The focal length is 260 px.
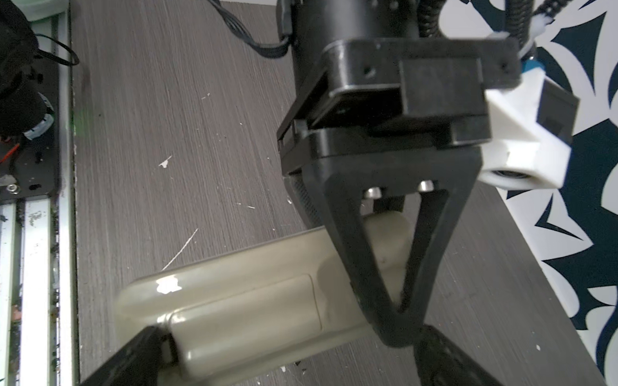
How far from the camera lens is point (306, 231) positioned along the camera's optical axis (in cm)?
11.8

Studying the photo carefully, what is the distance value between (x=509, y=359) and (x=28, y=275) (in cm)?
63.4

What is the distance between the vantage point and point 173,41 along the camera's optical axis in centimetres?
42.6

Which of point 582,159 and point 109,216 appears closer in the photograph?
point 109,216

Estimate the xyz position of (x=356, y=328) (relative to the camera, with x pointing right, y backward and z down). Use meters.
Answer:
(0.020, -0.115, 0.054)

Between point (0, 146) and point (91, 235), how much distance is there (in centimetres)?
13.7

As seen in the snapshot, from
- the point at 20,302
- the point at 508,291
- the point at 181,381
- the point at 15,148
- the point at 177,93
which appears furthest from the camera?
the point at 508,291

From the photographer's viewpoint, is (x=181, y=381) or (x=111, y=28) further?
(x=111, y=28)

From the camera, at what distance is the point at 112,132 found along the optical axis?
0.335m

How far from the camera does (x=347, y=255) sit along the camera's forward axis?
0.337 feet

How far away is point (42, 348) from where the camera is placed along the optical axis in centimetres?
23.6

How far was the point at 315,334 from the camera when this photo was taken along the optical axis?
10.7cm

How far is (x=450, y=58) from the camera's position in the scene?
81 mm

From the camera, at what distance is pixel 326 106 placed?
0.085m

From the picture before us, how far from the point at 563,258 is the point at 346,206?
2.083 feet

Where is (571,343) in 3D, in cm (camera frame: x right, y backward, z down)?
(44.0, -48.0, 23.7)

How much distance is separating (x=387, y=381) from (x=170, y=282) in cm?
34.8

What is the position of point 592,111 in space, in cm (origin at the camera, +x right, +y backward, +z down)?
(46.6, -46.8, -12.6)

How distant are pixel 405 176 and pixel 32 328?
1.176 feet

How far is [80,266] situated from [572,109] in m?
0.411

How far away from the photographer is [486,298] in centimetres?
45.2

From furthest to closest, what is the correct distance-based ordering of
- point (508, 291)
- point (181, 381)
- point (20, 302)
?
1. point (508, 291)
2. point (20, 302)
3. point (181, 381)

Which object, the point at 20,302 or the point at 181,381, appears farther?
the point at 20,302
